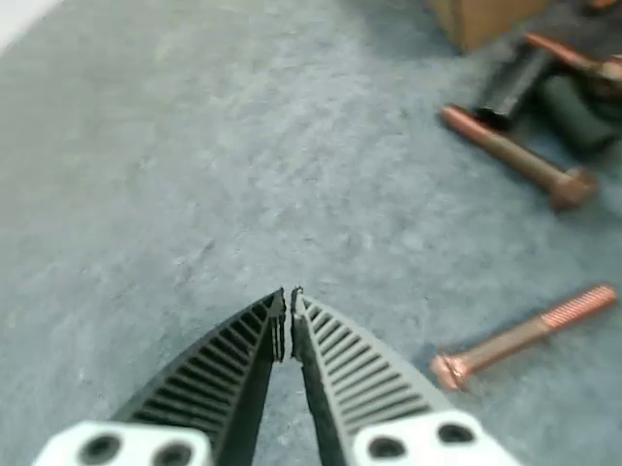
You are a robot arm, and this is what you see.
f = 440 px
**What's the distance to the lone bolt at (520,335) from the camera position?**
Around 6.8 in.

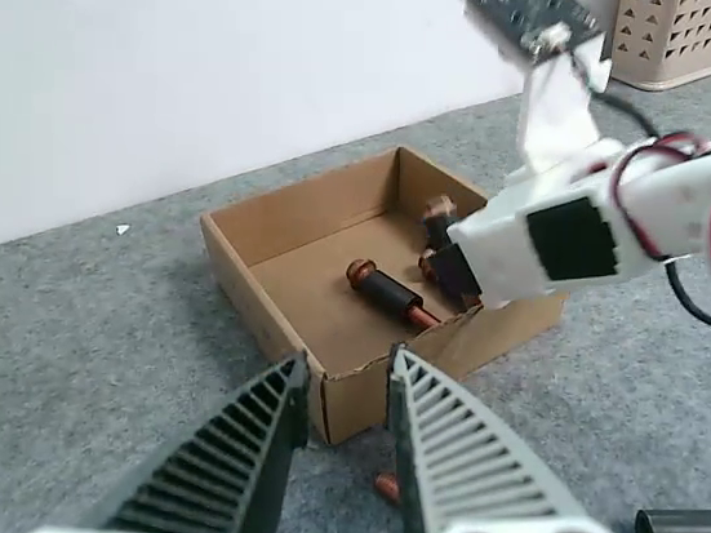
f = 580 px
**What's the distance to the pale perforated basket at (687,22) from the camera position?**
Around 21.5 in.

